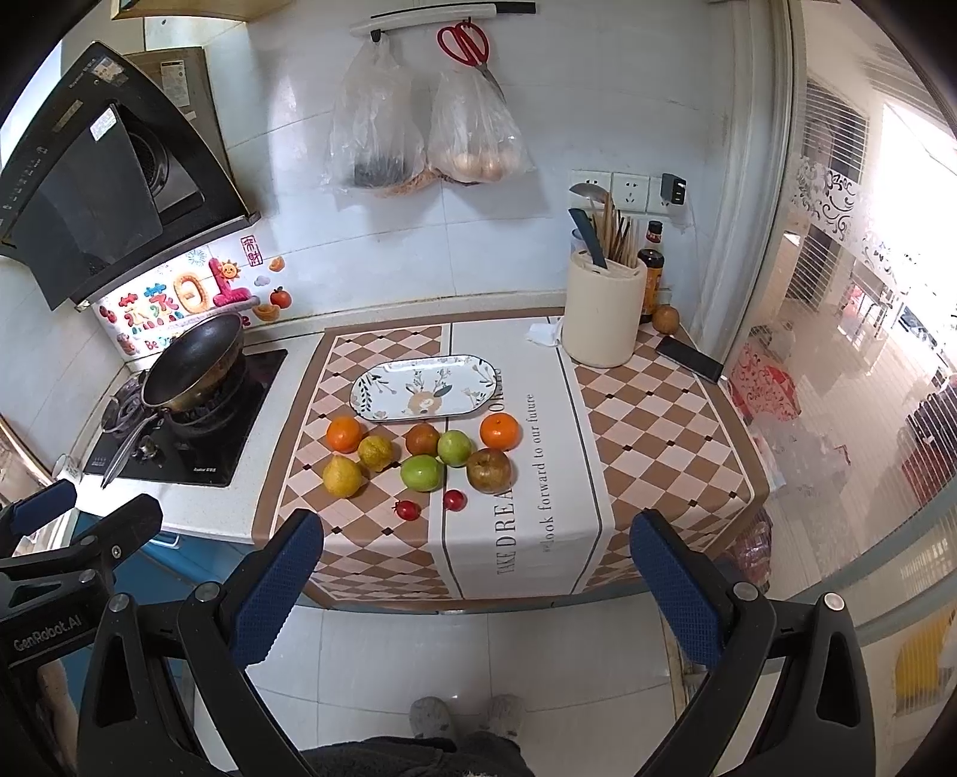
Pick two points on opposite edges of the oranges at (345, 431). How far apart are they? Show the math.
True span ≈ 6.5 cm
Edge pixels: (334, 451), (353, 418)
Span in the image = √((353 - 334)² + (451 - 418)²) = 38 px
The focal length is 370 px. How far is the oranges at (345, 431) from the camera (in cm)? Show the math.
Distance from the camera = focal length · true span / span in the image = 370 · 6.5 / 38 = 63.3 cm
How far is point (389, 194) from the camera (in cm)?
61.6
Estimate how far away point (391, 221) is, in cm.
69.9
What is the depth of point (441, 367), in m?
0.723
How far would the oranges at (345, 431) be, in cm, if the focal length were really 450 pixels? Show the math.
Distance from the camera = focal length · true span / span in the image = 450 · 6.5 / 38 = 77.0 cm
